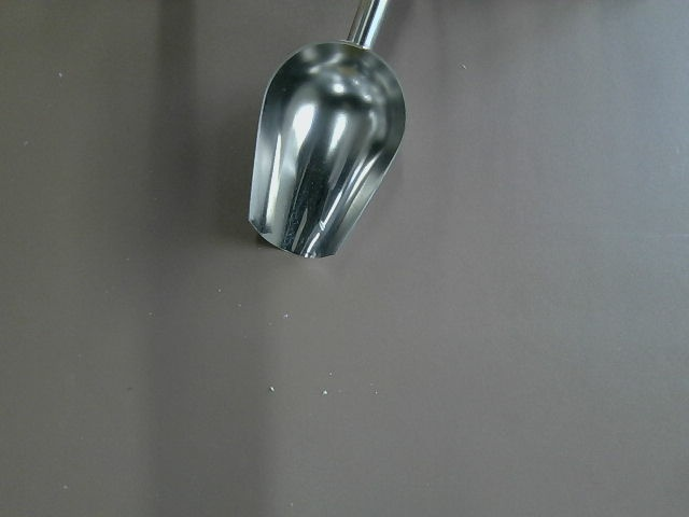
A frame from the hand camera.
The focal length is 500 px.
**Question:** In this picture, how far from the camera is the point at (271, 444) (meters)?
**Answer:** 0.373m.

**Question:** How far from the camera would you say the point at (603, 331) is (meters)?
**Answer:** 0.373m.

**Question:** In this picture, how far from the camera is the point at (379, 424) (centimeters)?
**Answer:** 37.3cm.

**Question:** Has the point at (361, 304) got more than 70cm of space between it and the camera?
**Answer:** Nope.

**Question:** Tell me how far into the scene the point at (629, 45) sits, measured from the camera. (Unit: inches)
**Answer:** 14.7in.

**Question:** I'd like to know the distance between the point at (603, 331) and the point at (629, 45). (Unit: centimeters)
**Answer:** 21.6cm.

